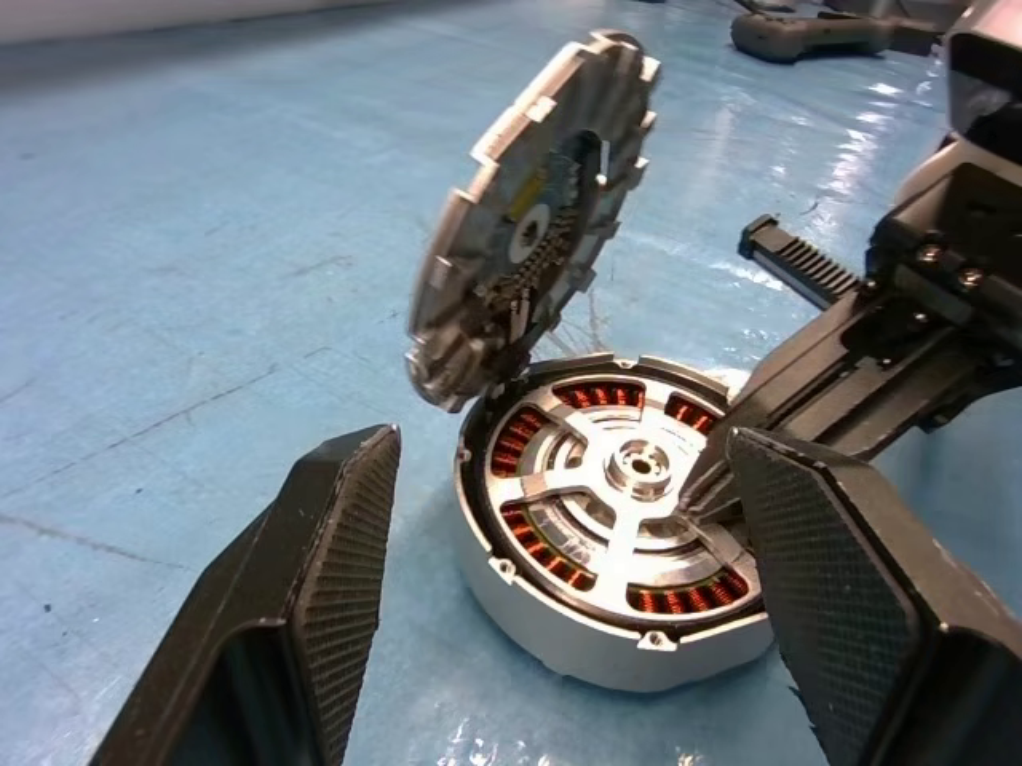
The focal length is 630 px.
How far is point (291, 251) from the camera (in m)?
0.278
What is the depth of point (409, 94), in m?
0.462
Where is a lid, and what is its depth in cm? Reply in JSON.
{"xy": [519, 238], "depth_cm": 14.0}
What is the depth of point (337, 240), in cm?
29.0
